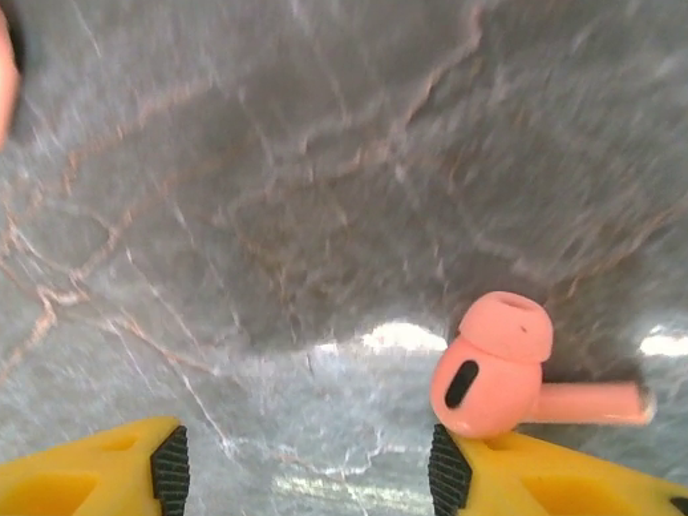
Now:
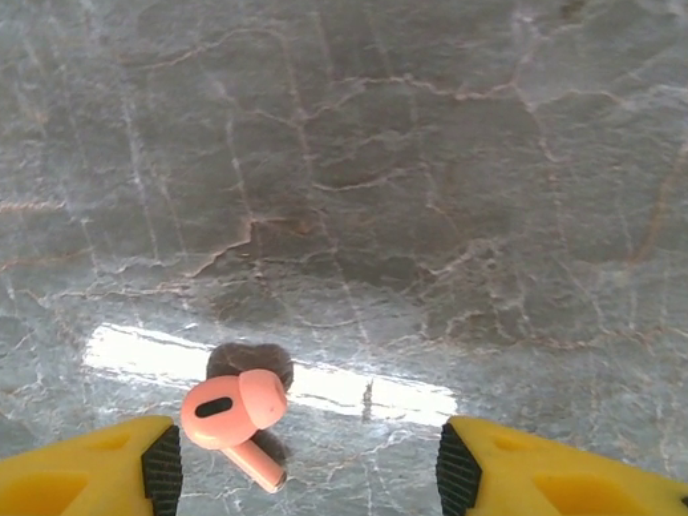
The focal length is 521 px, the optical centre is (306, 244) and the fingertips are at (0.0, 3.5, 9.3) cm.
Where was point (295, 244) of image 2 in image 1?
[557, 22]
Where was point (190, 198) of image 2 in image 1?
[376, 4]
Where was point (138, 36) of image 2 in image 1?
out of view
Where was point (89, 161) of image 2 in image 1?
[228, 3]
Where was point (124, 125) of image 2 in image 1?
out of view
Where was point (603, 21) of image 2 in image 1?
out of view
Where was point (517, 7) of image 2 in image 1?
out of view
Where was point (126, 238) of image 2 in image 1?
[300, 99]
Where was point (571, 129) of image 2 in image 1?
out of view
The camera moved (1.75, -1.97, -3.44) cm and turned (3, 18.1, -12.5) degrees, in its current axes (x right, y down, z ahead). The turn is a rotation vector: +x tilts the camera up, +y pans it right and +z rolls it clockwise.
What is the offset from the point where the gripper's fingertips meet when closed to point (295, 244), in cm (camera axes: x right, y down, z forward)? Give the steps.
Same point in image 1: (557, 22)
Lens distortion: small
With the camera's turn undone = (557, 22) rotated by (-3, -18.1, 12.5) degrees = (407, 110)
Parallax in y = 110 - 244 = -134 px
Pixels from centre = 110 - 244 = -134 px
Depth = (focal length * move down - pixels from centre * move ahead) / parallax = (521 * (-1.97) - (-134) * (-3.44)) / (-134) = (-1026.37 - 460.96) / (-134) = -1487.33 / (-134) = 11.1 cm
Right of the camera = (x - centre x) * depth / focal length = (295 - 306) * 11.1 / 521 = -0.2 cm
Down from the camera = (y - centre y) * depth / focal length = (244 - 244) * 11.1 / 521 = 0.0 cm
From the fingertips = (right, down, depth) - fingertips = (-0.2, 0.0, 11.1) - (0.0, 3.5, 9.3) = (-0.2, -3.5, 1.8) cm
Between the fingers? no
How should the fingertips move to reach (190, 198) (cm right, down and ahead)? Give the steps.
Same point in image 1: (376, 4)
Lens distortion: small
With the camera's turn undone = (376, 4) rotated by (-3, -18.1, 12.5) degrees = (258, 40)
Parallax in y = 40 - 198 = -158 px
Pixels from centre = 40 - 244 = -204 px
Depth = (focal length * move down - pixels from centre * move ahead) / parallax = (521 * (-1.97) - (-204) * (-3.44)) / (-158) = (-1026.37 - 701.76) / (-158) = -1728.13 / (-158) = 10.9 cm
Right of the camera = (x - centre x) * depth / focal length = (190 - 306) * 10.9 / 521 = -2.4 cm
Down from the camera = (y - centre y) * depth / focal length = (198 - 244) * 10.9 / 521 = -1.0 cm
From the fingertips = (right, down, depth) - fingertips = (-2.4, -1.0, 10.9) - (0.0, 3.5, 9.3) = (-2.4, -4.5, 1.6) cm
Between the fingers? no
